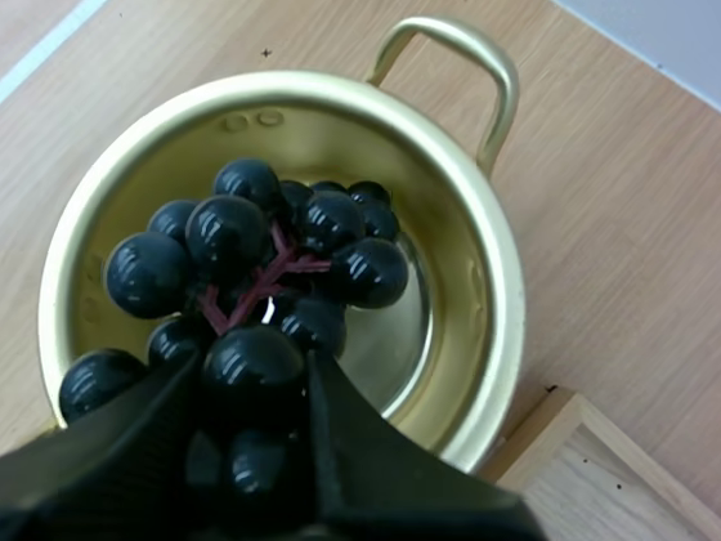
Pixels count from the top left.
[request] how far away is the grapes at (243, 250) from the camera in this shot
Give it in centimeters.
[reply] 12.4 cm.
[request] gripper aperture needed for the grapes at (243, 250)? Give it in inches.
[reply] 0.8 in.
